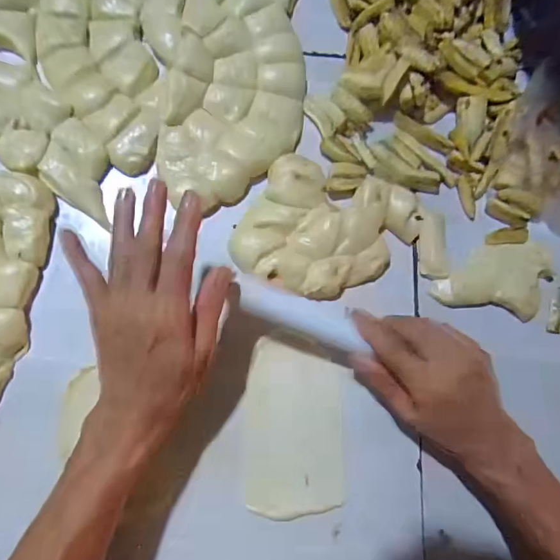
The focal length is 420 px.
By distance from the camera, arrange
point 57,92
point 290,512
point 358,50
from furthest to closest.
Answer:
1. point 358,50
2. point 57,92
3. point 290,512

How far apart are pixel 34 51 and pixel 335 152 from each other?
0.287 metres

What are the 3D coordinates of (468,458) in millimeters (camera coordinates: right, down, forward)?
(147, 140, 317)

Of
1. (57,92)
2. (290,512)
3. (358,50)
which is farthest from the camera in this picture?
(358,50)

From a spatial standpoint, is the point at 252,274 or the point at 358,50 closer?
the point at 252,274

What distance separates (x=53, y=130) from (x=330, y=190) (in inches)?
9.89

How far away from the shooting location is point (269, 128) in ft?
1.295

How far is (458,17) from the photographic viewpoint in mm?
410

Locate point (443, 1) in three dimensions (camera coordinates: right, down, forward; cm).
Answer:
(15.1, -25.5, 40.2)

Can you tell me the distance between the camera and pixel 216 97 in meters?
0.392

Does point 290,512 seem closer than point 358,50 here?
Yes

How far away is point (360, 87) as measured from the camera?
1.312ft

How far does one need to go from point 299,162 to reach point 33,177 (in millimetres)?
231

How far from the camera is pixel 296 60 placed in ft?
1.347

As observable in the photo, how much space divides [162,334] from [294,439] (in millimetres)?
172

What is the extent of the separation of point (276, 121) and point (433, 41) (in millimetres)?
164

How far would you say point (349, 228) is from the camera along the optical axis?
0.372m

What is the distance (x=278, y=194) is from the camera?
0.380 metres

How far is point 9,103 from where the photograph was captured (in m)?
0.375

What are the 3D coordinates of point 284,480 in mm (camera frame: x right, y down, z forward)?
(4, 176, 355)

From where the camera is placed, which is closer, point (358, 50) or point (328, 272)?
point (328, 272)

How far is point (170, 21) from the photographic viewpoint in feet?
1.333

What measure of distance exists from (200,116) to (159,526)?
1.269 ft
